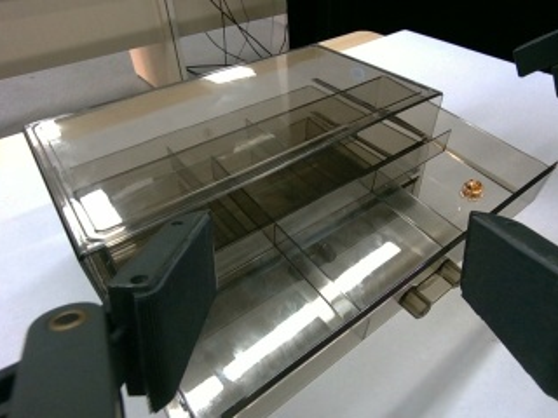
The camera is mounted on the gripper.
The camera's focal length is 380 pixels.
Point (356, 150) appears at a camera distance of 23.9 cm.
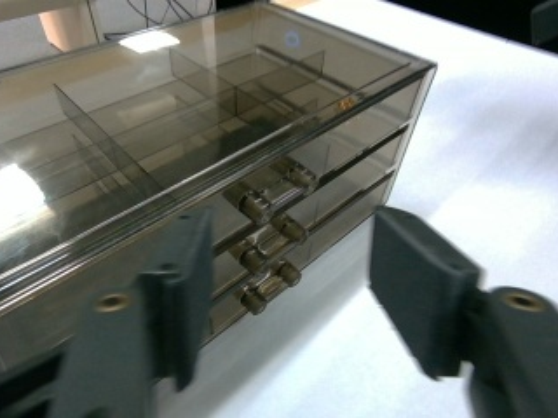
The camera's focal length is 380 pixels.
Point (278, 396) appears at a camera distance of 17.9 cm.
